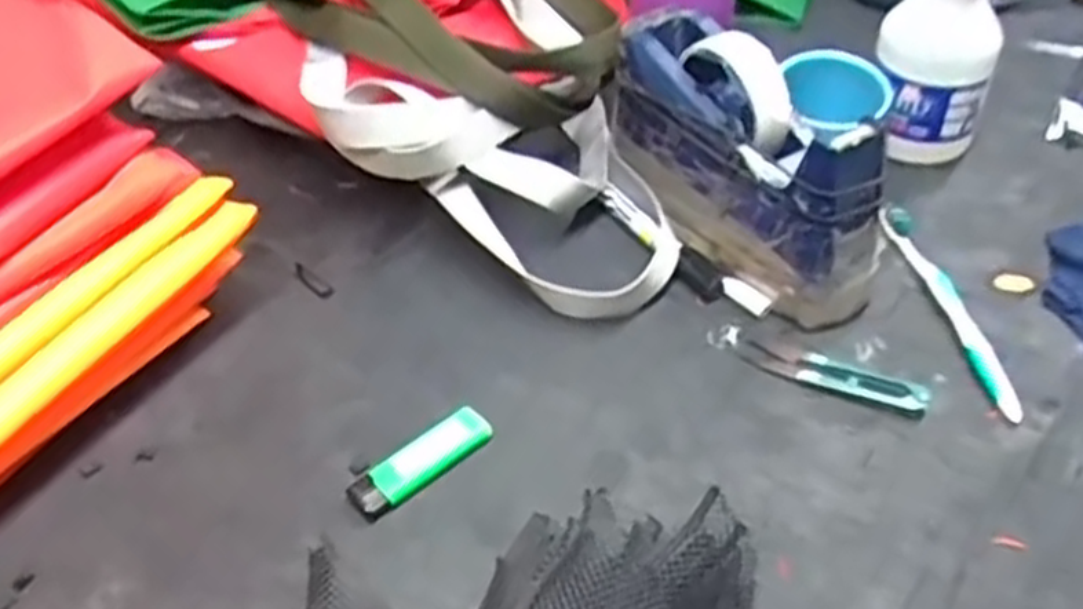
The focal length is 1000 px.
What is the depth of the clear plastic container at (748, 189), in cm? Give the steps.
Opposite edges: (616, 84), (883, 246)
True size parallel to the image plane ≈ 19.4 cm
Size in pixels = √((883 - 616)² + (246 - 84)²) = 312 px
Depth = focal length × true size / size in pixels = 1000 × 19.4 / 312 = 62.2 cm
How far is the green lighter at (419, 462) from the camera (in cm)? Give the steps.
Opposite edges: (355, 505), (486, 419)
True size parallel to the image plane ≈ 8.2 cm
Size in pixels = √((486 - 355)² + (505 - 419)²) = 157 px
Depth = focal length × true size / size in pixels = 1000 × 8.2 / 157 = 52.2 cm
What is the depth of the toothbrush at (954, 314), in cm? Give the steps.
Opposite edges: (883, 206), (1022, 421)
True size parallel to the image plane ≈ 15.3 cm
Size in pixels = √((1022 - 883)² + (421 - 206)²) = 256 px
Depth = focal length × true size / size in pixels = 1000 × 15.3 / 256 = 59.8 cm
